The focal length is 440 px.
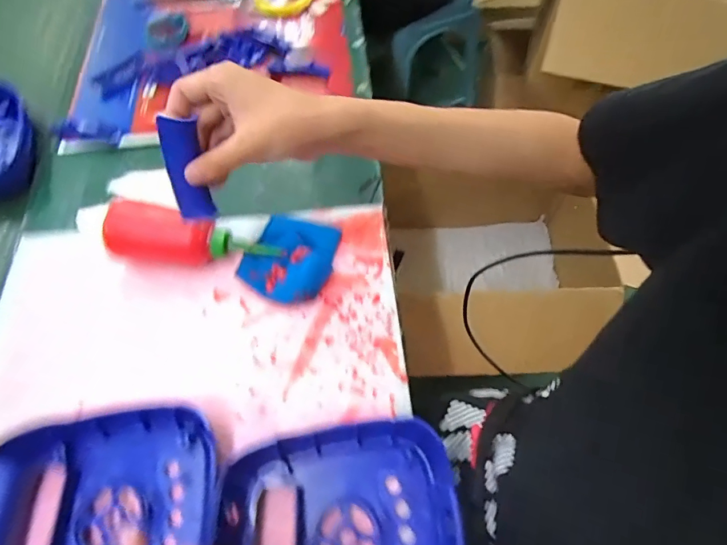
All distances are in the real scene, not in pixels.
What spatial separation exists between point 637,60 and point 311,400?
3.211 ft

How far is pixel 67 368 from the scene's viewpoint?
41.7 centimetres

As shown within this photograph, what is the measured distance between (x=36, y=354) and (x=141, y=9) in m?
0.525

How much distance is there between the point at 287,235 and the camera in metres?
0.456

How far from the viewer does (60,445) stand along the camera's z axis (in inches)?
14.33

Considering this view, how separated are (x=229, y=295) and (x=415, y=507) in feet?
0.853

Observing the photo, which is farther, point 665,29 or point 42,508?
point 665,29

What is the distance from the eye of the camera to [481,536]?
393 millimetres

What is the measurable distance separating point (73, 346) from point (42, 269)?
0.105 meters

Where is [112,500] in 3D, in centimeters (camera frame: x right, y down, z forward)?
(-20.2, 18.4, 35.3)

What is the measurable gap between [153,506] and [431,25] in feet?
3.926

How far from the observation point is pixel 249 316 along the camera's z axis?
0.437 metres

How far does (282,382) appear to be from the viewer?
1.331ft

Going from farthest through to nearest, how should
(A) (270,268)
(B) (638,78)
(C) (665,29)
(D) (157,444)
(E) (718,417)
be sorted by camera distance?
(B) (638,78) → (C) (665,29) → (A) (270,268) → (D) (157,444) → (E) (718,417)

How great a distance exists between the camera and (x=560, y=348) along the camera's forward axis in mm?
881

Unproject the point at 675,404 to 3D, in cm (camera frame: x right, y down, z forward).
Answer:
(23.4, 9.9, 32.9)

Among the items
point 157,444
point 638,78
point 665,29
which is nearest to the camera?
point 157,444

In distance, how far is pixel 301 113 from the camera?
317mm

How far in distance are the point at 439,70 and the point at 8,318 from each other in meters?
1.421

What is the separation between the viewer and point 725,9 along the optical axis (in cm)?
80.8

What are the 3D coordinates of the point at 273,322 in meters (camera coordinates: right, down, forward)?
(-0.089, 0.050, 0.434)

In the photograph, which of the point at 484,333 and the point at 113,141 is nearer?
the point at 113,141
